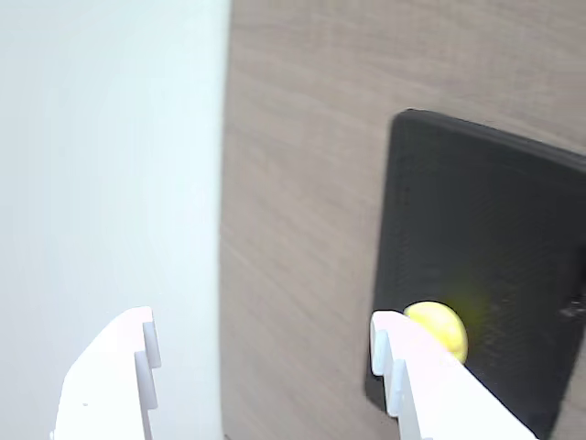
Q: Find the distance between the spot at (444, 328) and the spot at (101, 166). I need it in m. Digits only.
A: 0.276
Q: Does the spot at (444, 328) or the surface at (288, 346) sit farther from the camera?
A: surface at (288, 346)
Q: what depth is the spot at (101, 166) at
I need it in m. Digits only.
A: 0.348
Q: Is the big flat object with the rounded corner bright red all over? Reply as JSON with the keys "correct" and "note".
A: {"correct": false, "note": "The big flat object is black, not bright red."}
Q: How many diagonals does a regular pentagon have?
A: Five diagonals
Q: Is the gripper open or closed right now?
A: The gripper is open, with its two fingers apart.
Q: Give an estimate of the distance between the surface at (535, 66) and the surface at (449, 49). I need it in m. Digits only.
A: 0.044
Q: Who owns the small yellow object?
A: The photo can't show who owns it.
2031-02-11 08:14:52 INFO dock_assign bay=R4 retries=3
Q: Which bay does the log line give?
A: R4
